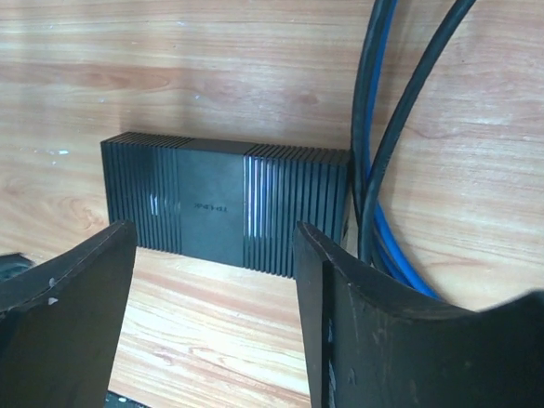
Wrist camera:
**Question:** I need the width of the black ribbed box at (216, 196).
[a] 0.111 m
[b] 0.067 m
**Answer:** [b] 0.067 m

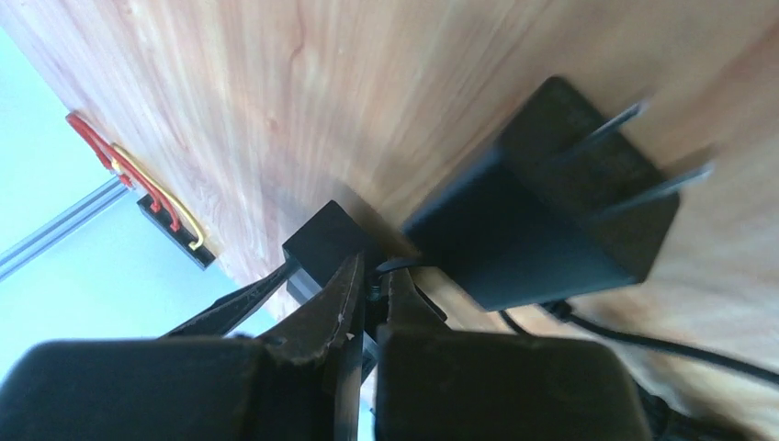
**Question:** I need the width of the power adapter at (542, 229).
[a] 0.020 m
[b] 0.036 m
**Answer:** [b] 0.036 m

